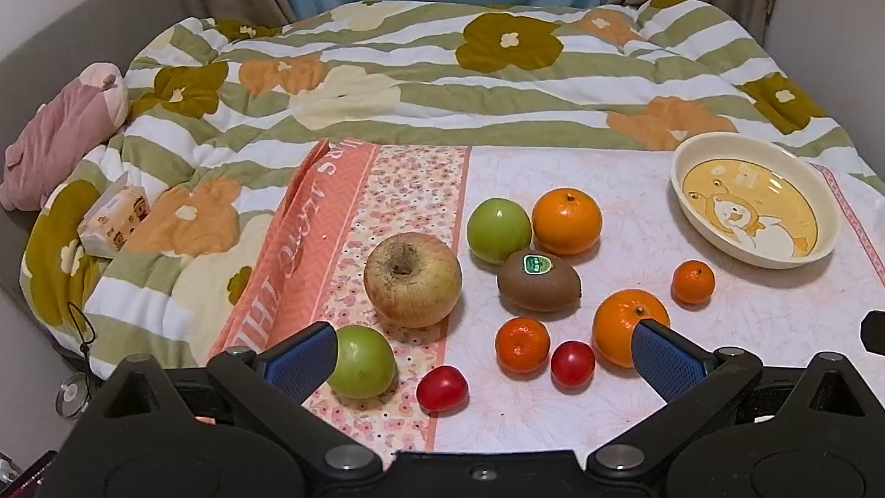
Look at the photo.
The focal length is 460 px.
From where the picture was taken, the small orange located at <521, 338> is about 30.8 centimetres away.
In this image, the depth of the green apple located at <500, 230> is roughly 37.0 centimetres.
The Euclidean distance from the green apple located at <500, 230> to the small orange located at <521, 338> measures 9.7 centimetres.
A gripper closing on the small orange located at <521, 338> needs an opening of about 3.8 centimetres.
